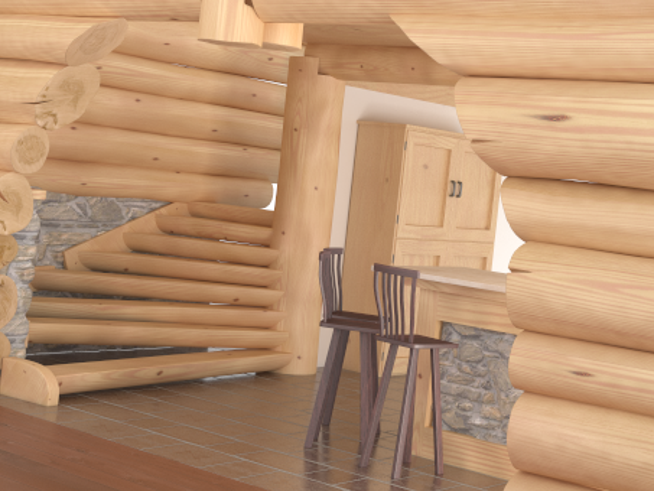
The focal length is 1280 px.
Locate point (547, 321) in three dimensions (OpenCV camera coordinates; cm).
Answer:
(110, 38, 637)

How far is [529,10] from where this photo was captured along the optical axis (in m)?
6.53

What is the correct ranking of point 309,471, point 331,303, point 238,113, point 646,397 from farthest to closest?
point 238,113 → point 331,303 → point 309,471 → point 646,397

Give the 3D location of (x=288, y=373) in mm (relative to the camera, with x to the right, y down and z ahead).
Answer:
(-352, 1163, 11782)

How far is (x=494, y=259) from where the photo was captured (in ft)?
48.1

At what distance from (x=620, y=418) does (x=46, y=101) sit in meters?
4.89

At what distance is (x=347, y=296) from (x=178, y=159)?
2.09 meters

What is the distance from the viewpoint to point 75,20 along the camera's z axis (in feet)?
28.8

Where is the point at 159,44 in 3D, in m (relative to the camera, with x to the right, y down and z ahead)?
(-1.55, -1.86, 11.82)

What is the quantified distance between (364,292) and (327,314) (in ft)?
11.1

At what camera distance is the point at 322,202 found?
11821 millimetres

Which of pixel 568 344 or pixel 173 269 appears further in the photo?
pixel 173 269

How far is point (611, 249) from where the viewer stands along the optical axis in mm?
6294

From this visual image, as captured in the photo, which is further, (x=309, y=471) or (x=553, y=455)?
(x=309, y=471)

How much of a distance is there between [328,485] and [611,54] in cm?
316

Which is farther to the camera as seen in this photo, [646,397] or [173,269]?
[173,269]

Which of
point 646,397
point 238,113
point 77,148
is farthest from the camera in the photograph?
point 238,113

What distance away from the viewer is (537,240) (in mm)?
6571

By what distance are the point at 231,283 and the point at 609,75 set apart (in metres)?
6.20

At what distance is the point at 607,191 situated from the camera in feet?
20.8

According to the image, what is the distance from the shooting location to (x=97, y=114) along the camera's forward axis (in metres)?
11.4

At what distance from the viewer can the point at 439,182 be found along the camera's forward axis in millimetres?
12630

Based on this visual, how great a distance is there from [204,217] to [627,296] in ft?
23.0
